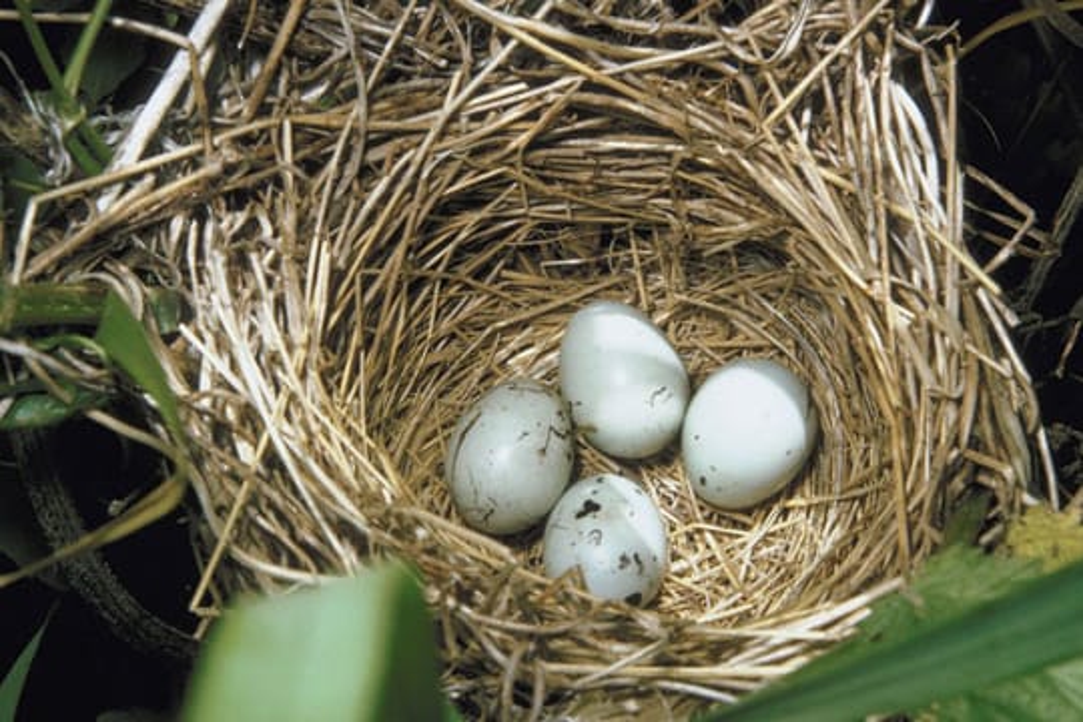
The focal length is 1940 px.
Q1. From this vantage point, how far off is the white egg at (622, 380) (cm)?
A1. 30.2 centimetres from the camera.

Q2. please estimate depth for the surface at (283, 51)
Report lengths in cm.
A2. I'd estimate 27.8 centimetres.

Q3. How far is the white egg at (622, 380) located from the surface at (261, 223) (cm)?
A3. Approximately 6.3 centimetres.

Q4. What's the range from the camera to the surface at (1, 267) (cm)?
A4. Close to 25.5 centimetres.

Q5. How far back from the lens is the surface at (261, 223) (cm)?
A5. About 27.6 centimetres.

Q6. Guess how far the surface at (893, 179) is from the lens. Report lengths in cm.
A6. Roughly 27.3 centimetres from the viewpoint.

